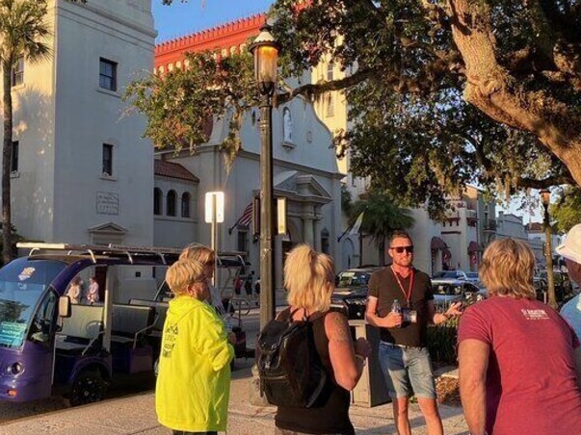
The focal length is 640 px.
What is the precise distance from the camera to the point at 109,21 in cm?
2765

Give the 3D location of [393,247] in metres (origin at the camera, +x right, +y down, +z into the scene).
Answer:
(0.84, 0.25, 5.25)

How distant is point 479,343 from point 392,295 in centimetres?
256

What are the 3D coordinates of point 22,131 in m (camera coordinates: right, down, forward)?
(-11.13, -3.58, 26.35)

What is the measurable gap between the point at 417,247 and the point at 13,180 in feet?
124

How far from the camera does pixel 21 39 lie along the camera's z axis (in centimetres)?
2365

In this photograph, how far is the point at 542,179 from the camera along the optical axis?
49.8 ft

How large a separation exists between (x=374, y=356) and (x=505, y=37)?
7821mm

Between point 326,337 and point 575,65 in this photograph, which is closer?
point 326,337

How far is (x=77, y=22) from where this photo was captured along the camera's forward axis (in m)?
26.3

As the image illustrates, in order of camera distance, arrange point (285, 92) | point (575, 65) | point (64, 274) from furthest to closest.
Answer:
point (285, 92) > point (575, 65) > point (64, 274)

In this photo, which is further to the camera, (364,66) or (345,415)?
(364,66)

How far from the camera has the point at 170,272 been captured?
389 cm

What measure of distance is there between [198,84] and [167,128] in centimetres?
109

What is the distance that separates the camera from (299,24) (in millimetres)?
12432

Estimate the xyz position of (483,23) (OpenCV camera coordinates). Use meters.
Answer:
(2.57, -2.60, 8.63)

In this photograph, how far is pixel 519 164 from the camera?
14.5 m

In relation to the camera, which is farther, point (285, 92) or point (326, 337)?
point (285, 92)

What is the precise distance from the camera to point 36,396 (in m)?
7.31

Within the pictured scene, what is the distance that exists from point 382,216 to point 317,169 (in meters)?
9.36

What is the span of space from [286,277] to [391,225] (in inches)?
1894

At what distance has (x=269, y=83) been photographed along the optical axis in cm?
786

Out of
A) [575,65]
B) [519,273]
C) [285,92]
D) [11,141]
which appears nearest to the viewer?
[519,273]
